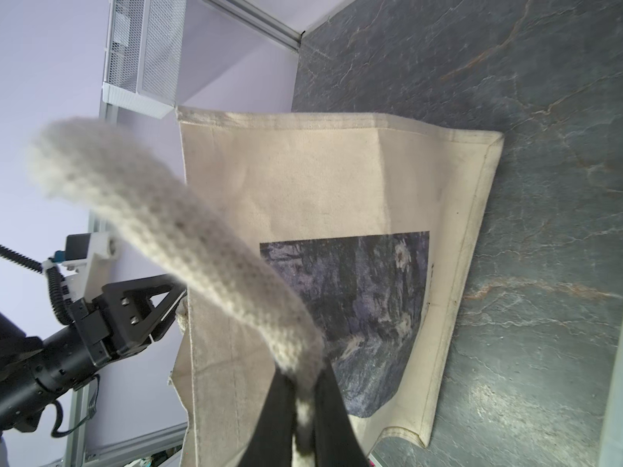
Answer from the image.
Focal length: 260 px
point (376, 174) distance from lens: 19.8 cm
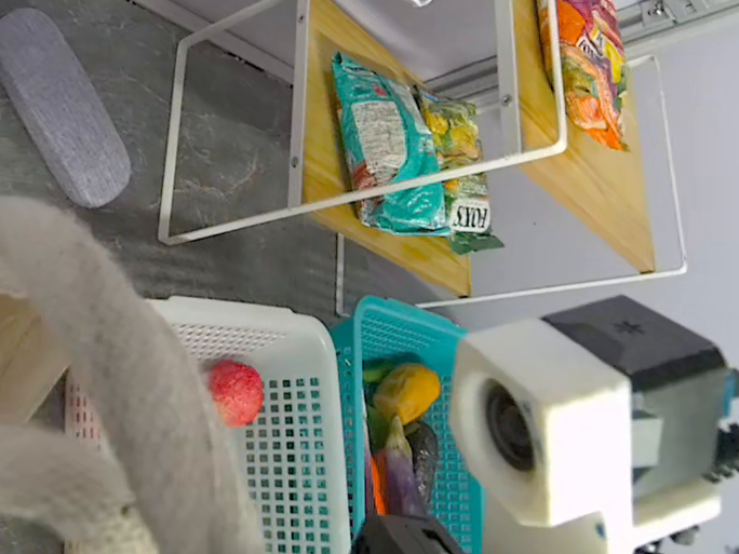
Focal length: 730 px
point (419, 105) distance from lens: 71.8 cm
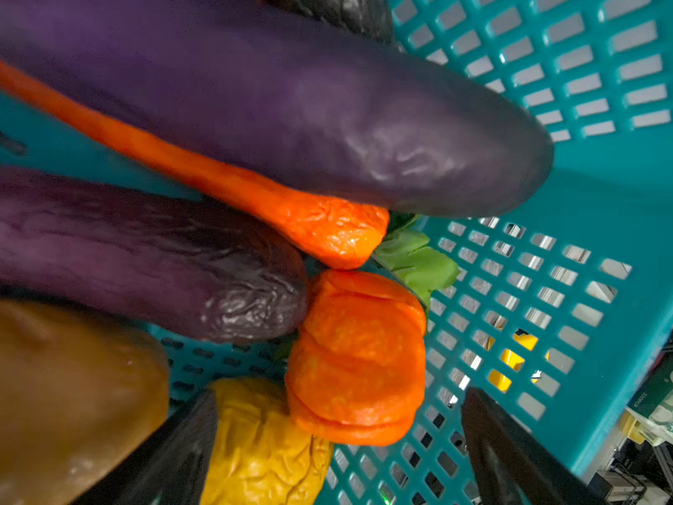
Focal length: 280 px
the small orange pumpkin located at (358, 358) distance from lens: 10.4 cm
